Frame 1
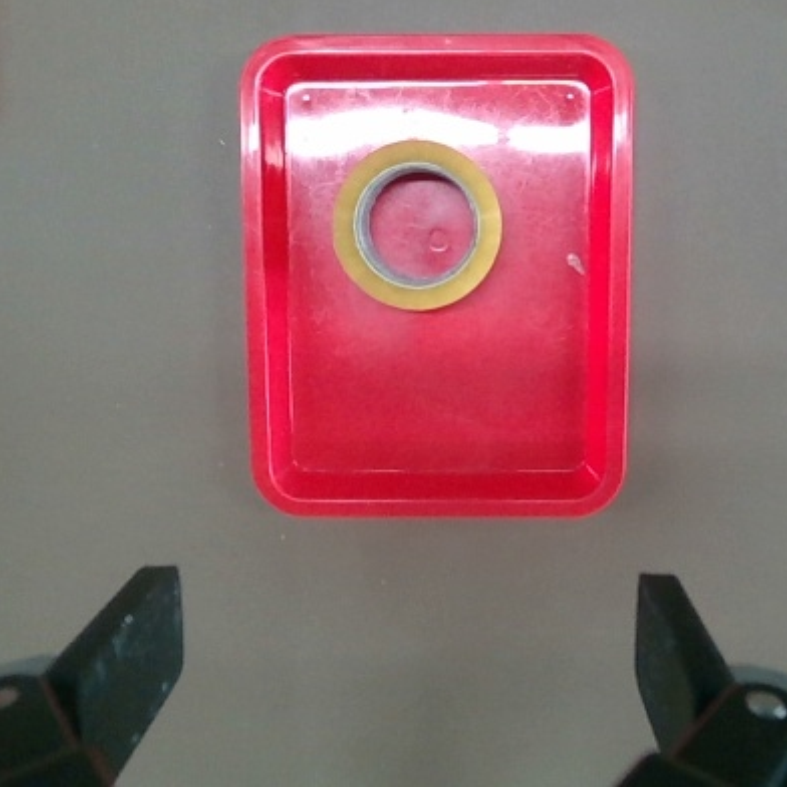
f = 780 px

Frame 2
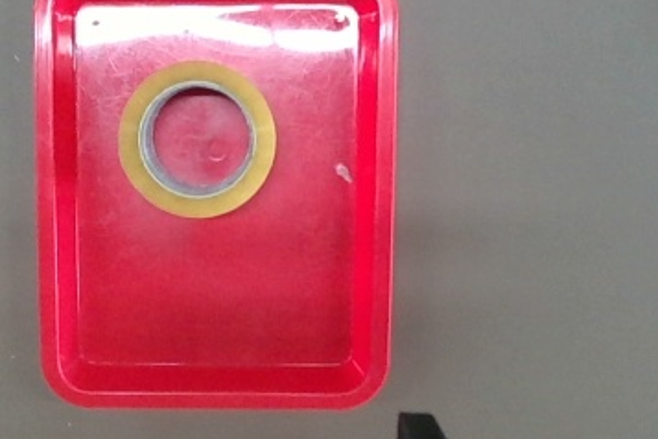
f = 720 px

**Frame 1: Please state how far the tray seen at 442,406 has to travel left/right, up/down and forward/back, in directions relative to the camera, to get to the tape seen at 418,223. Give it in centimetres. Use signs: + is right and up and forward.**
[-1.7, 13.3, -1.4]

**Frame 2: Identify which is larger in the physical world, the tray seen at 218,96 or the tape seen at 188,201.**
tray

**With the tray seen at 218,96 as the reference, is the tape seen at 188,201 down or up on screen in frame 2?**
down

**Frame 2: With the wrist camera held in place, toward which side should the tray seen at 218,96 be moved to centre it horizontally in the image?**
right

